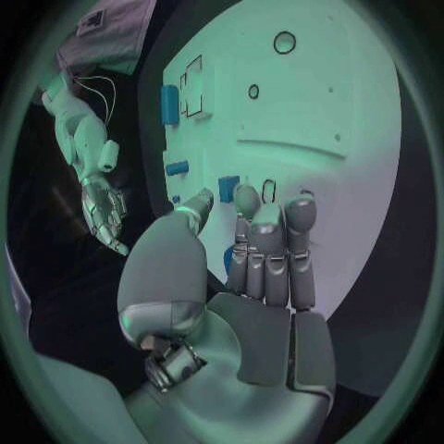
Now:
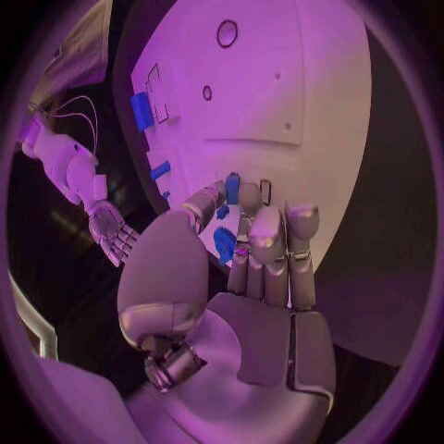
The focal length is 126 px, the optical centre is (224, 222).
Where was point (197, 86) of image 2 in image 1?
[243, 84]
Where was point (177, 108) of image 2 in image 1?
[211, 105]
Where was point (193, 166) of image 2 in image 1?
[218, 169]
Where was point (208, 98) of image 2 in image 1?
[254, 97]
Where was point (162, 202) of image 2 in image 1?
[167, 206]
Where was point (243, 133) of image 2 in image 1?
[289, 137]
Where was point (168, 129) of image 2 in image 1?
[195, 126]
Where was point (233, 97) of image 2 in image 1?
[283, 100]
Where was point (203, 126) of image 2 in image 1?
[242, 124]
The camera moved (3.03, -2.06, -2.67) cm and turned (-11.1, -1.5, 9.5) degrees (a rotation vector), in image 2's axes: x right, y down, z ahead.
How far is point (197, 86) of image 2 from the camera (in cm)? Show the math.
Same point in image 1: (243, 84)
Lens distortion: too large to triangulate
Estimated depth ≈ 10.4 cm
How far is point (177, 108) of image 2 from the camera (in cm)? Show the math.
Same point in image 1: (211, 105)
Lens distortion: too large to triangulate
Estimated depth ≈ 14.0 cm
